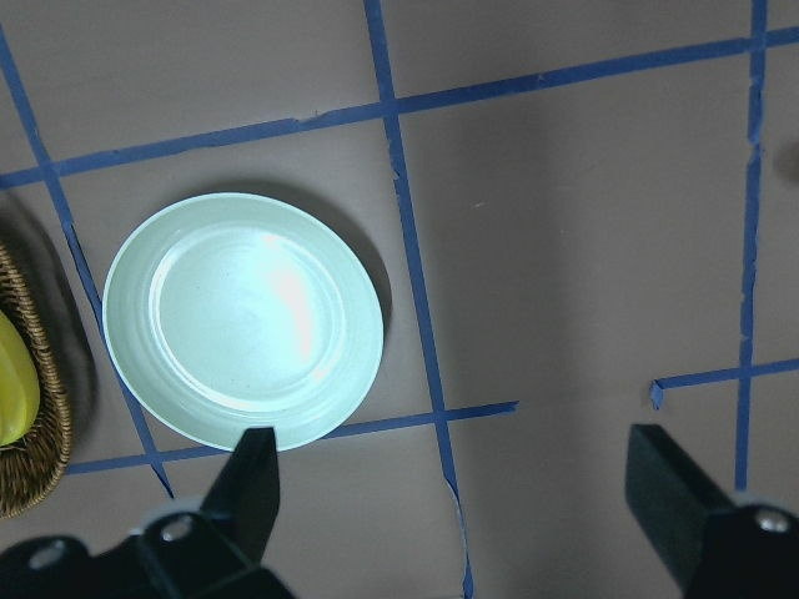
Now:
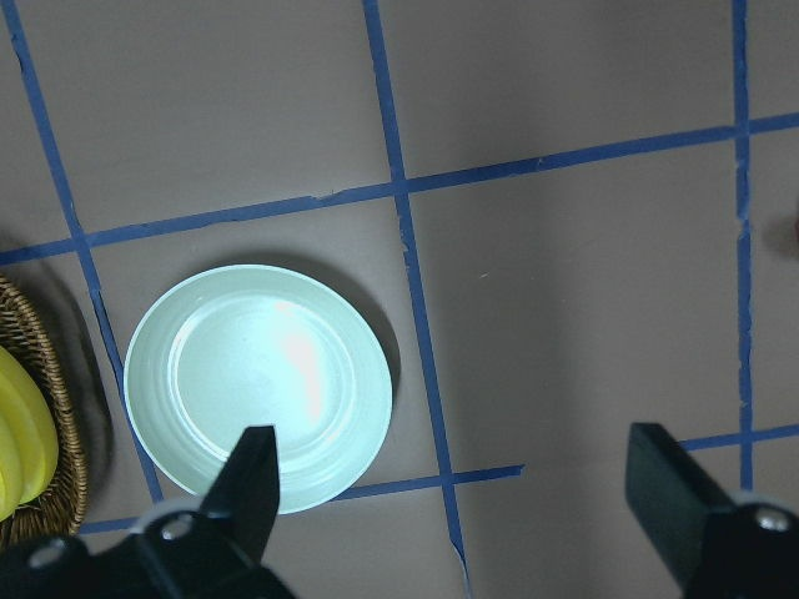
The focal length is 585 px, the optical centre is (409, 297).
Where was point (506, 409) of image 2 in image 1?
[501, 345]
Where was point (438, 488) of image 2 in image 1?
[431, 425]
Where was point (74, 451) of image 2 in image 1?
[55, 390]
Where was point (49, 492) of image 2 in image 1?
[33, 433]
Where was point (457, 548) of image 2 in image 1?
[451, 485]
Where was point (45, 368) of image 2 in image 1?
[19, 306]
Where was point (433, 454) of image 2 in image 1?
[426, 391]
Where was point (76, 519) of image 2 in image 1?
[62, 460]
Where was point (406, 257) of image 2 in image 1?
[396, 185]
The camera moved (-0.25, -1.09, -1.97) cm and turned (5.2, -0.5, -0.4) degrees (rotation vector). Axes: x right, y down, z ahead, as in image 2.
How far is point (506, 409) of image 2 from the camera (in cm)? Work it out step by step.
Match in image 1: (501, 345)
Lens distortion: small
Without the rotation = (501, 345) rotated by (-5.2, 0.5, 0.4) degrees = (507, 400)
Shift in y = 400 - 409 = -9 px, too small to triangulate
Depth by eye ~ 45.6 cm
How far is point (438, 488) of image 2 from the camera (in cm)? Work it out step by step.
Match in image 1: (431, 425)
Lens distortion: small
Without the rotation = (431, 425) rotated by (-5.2, 0.5, 0.4) degrees = (436, 482)
Shift in y = 482 - 488 = -6 px, too small to triangulate
Depth by eye ~ 47.5 cm
